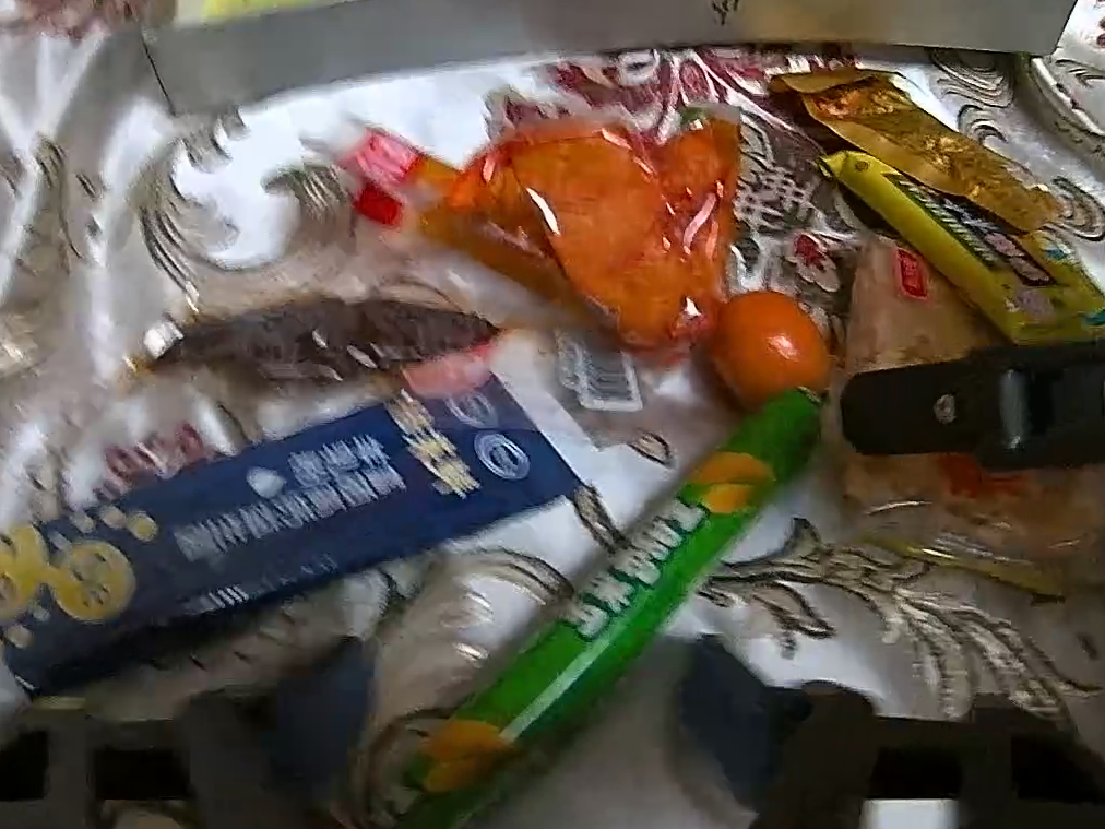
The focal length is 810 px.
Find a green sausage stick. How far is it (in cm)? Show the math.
Location: (573, 663)
Edges: (578, 593), (639, 654)
Apparent size = √((639 - 578)² + (654 - 593)²) = 86 px
True size ≈ 1.7 cm
Depth = focal length × true size / apparent size = 810 × 1.7 / 86 = 16.0 cm
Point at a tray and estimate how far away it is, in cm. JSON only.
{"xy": [573, 8], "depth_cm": 22.5}
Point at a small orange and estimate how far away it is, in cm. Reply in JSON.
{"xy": [768, 347], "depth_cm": 19.6}
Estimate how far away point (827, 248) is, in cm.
23.2
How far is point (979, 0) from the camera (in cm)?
23.4
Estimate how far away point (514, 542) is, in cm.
18.1
